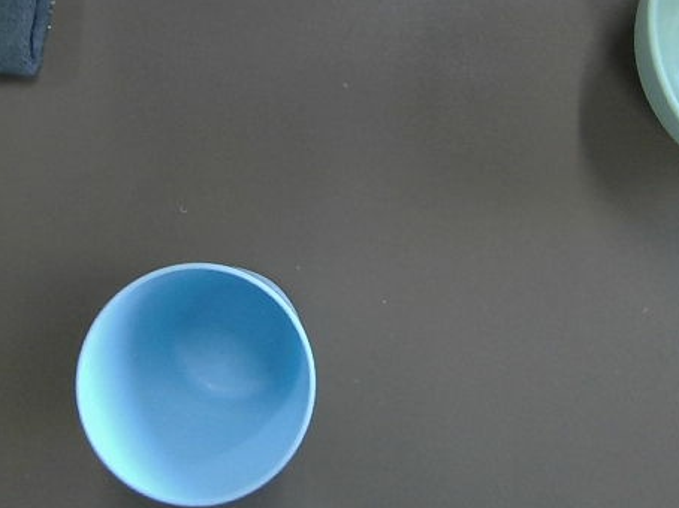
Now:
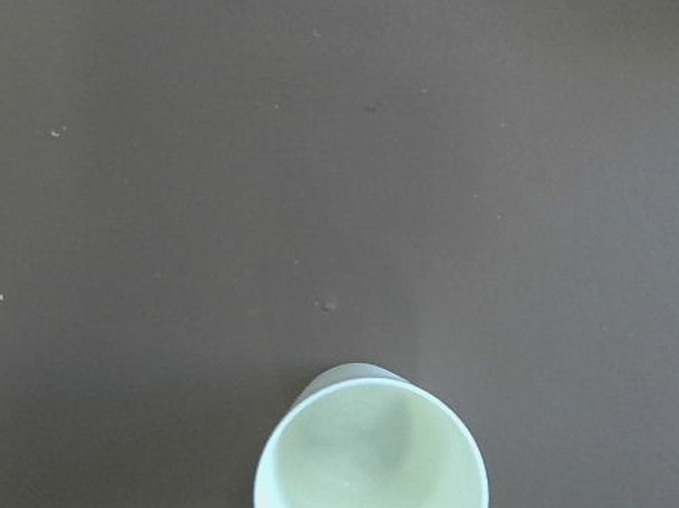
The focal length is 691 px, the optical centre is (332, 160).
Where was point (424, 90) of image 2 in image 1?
[299, 266]
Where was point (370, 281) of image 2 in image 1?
hidden
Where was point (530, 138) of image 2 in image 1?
[414, 314]
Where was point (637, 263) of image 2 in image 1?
[532, 447]
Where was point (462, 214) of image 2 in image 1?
[343, 400]
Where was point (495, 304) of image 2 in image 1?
[379, 496]
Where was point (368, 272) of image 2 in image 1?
hidden
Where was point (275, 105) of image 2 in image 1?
hidden
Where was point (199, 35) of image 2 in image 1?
[59, 216]
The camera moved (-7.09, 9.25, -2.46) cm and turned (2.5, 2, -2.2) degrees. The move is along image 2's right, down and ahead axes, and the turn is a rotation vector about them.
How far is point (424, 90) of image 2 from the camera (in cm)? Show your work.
In image 1: (299, 266)
Lens distortion: small
Corrected for the turn = (299, 266) rotated by (-2.5, -2, 2.2) degrees = (270, 296)
Parallax in y = 296 - 90 = 206 px
Pixels from centre = 296 - 160 = 136 px
Depth = (focal length · move down - pixels from centre · move ahead) / parallax = (691 · 9.25 - 136 · (-2.46)) / 206 = (6391.75 - (-334.56)) / 206 = 6726.31 / 206 = 32.7 cm
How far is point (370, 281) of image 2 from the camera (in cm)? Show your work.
In image 1: hidden, so can't triangulate
Depth ≈ 31.7 cm
